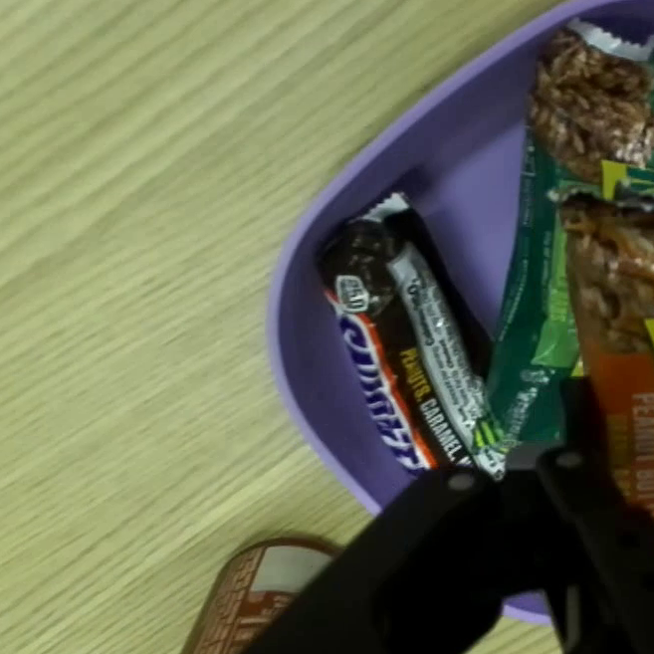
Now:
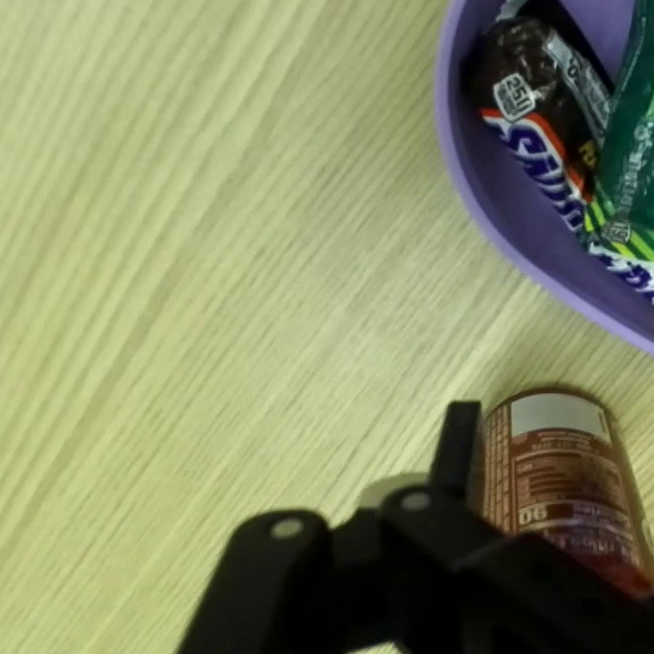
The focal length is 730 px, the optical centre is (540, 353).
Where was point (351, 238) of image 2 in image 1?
[159, 348]
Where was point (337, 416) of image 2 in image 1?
[84, 509]
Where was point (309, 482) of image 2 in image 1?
[28, 566]
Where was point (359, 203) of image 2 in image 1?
[178, 320]
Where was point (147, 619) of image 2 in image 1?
out of view
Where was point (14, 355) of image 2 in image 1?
out of view
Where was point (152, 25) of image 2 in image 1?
[19, 95]
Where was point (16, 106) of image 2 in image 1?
out of view
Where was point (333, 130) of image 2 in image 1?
[175, 248]
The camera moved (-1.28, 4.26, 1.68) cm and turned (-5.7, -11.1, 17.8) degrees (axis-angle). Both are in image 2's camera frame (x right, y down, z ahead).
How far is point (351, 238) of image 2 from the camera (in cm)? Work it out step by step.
In image 1: (159, 348)
Lens distortion: small
Without the rotation = (159, 348) rotated by (5.7, 11.1, -17.8) degrees = (327, 366)
Disparity in y = 366 - 238 = 128 px
Pixels from centre = 366 - 353 = 13 px
Depth = (focal length × move down - pixels from centre × move ahead) / disparity = (730 × 4.26 - 13 × 1.68) / 128 = (3109.8 - 21.84) / 128 = 3087.96 / 128 = 24.1 cm
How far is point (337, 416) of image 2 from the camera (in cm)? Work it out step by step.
In image 1: (84, 509)
Lens distortion: small
Without the rotation = (84, 509) rotated by (5.7, 11.1, -17.8) degrees = (316, 522)
Disparity in y = 522 - 416 = 106 px
Pixels from centre = 522 - 353 = 169 px
Depth = (focal length × move down - pixels from centre × move ahead) / disparity = (730 × 4.26 - 169 × 1.68) / 106 = (3109.8 - 283.92) / 106 = 2825.88 / 106 = 26.7 cm
